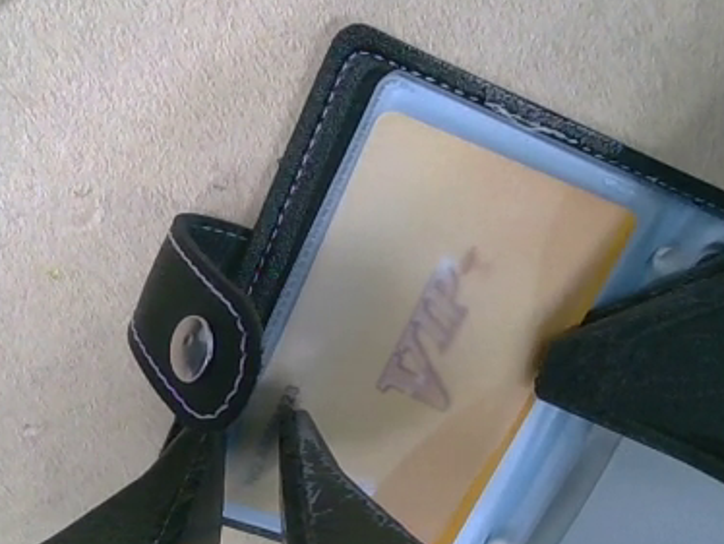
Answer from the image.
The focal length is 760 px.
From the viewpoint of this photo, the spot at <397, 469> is 156 millimetres away.
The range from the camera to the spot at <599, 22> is 141 millimetres.
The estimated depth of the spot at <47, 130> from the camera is 129 millimetres.
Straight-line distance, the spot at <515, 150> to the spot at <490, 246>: 18 millimetres.
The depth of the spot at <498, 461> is 160 millimetres.
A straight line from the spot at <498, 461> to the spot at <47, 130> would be 110 millimetres long.
